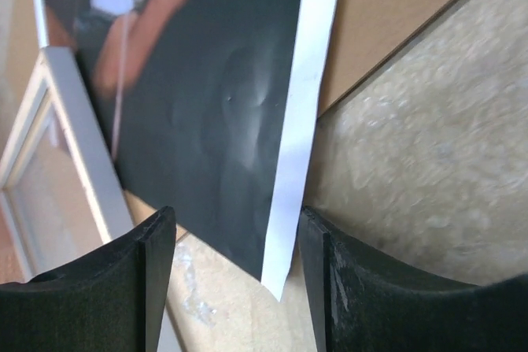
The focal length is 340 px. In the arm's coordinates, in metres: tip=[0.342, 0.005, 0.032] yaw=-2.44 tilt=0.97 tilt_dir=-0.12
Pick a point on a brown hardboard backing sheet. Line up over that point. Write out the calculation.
Brown hardboard backing sheet: at (385, 11)
Going straight down, the gripper lands at: (268, 202)
Offset right in the image ≈ 0.048 m
Offset up in the image ≈ 0.077 m
Image right, in the arm's axes = (cos(yaw), sin(yaw)) = (cos(-2.44), sin(-2.44)) = (-0.764, -0.645)
Image up, in the arm's axes = (-sin(yaw), cos(yaw)) = (0.645, -0.764)
Move = offset right × image right + offset up × image up = 0.048 × (-0.764, -0.645) + 0.077 × (0.645, -0.764) = (0.013, -0.090) m
Target = tip + move = (0.342, 0.005) + (0.013, -0.090) = (0.355, -0.085) m
Length of the move = √(0.013² + (-0.090)²) = 0.091 m
Lined up already (within 0.02 m)? 0.091 ≥ 0.02, so no
